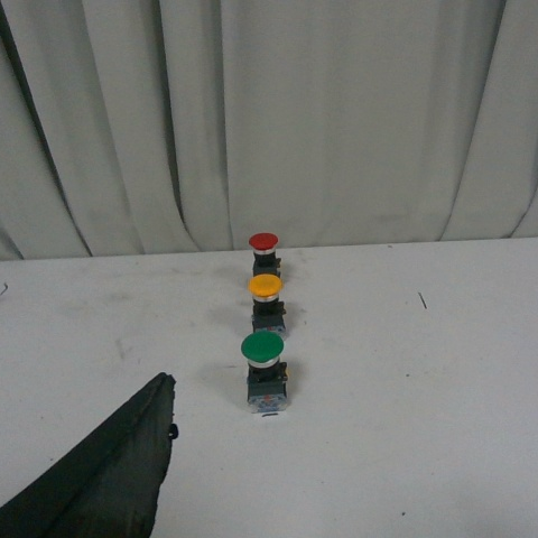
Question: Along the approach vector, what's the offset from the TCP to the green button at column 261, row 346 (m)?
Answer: 0.234 m.

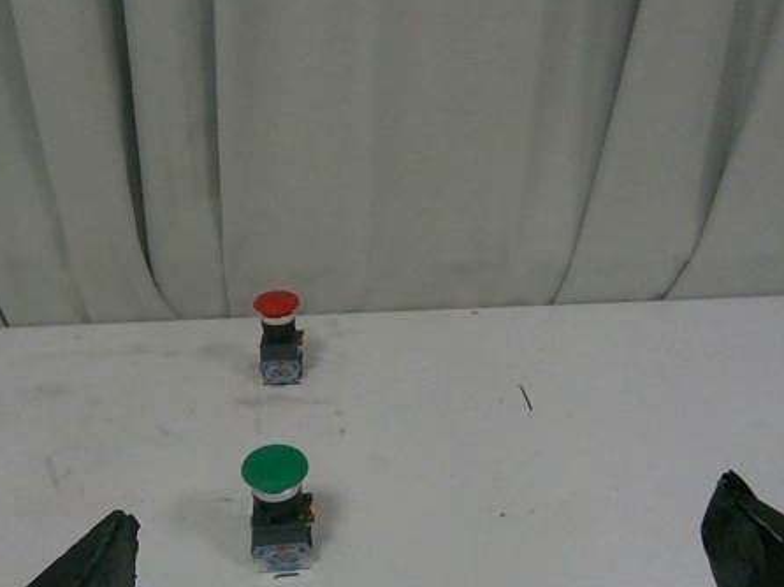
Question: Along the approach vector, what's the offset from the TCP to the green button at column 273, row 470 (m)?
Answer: 0.233 m.

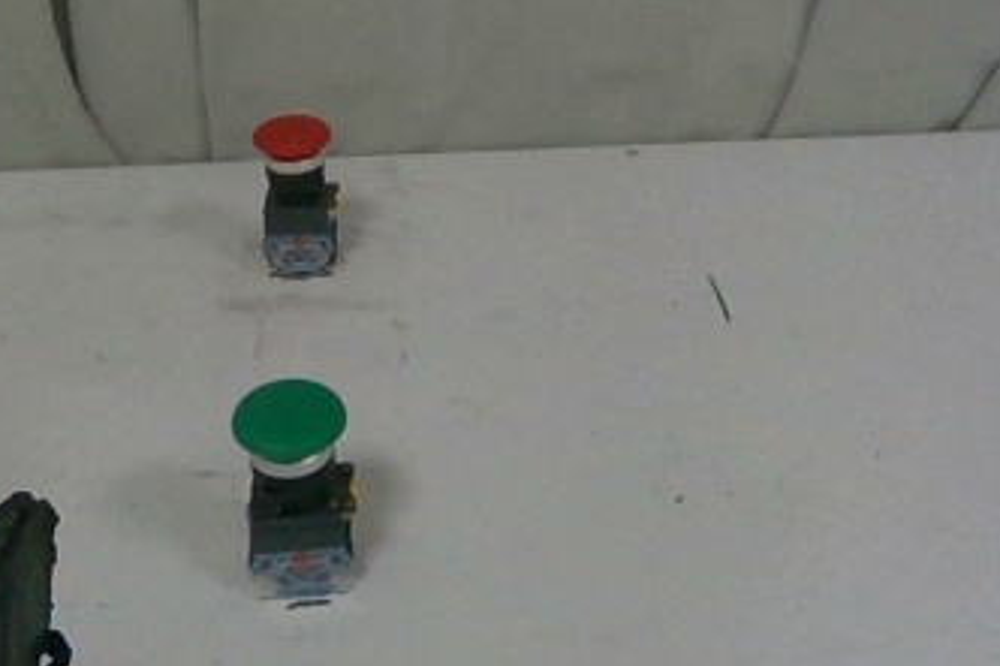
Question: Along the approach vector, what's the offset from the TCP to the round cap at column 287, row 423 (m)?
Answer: 0.233 m.

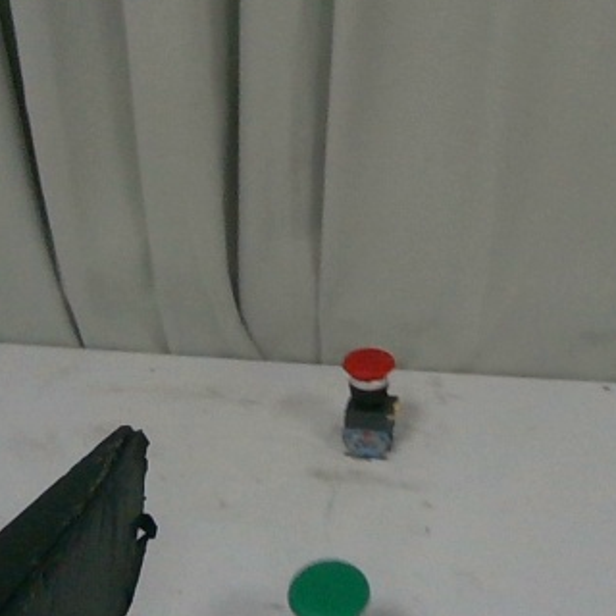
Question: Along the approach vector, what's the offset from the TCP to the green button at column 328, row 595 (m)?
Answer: 0.149 m.

